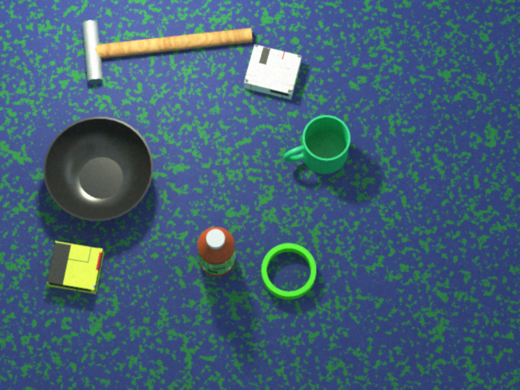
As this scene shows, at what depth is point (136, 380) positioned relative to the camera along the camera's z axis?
8.830 feet

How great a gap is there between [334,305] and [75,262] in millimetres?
446

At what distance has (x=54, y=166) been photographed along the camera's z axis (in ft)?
9.071

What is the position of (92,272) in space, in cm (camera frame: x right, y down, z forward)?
(-28.4, 13.1, 271.4)

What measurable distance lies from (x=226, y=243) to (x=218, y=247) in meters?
0.022

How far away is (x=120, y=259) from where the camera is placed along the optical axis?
275.1 centimetres

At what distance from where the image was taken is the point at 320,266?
2.750 metres

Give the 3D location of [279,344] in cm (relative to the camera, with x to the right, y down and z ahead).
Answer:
(3.4, 25.2, 271.1)

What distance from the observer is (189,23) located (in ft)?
9.438

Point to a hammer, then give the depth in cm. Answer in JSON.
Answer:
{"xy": [150, 45], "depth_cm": 283.8}

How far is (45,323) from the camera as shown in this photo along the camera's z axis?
2718mm

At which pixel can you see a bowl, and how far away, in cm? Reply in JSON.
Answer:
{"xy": [98, 168], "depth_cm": 279.3}

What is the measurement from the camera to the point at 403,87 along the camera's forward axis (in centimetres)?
284.5

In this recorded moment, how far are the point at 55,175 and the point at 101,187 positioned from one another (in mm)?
83

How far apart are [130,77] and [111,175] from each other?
0.186 meters

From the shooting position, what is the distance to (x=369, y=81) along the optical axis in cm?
284.7
